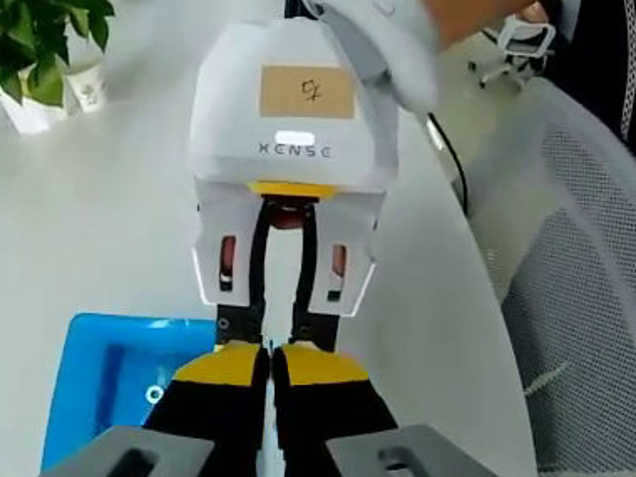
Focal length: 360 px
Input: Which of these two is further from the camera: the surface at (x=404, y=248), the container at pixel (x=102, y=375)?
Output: the surface at (x=404, y=248)
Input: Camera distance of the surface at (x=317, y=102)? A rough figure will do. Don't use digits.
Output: ninety millimetres
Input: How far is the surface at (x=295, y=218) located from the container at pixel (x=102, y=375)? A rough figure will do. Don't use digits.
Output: two hundred twelve millimetres
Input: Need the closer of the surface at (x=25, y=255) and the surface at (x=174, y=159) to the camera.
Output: the surface at (x=25, y=255)
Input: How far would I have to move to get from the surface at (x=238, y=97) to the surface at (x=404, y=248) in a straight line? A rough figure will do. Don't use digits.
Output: two hundred seventy-one millimetres
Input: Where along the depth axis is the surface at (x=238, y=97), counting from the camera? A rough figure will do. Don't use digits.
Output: ninety millimetres
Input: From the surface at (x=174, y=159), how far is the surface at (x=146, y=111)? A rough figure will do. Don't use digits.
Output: one hundred fifty-one millimetres
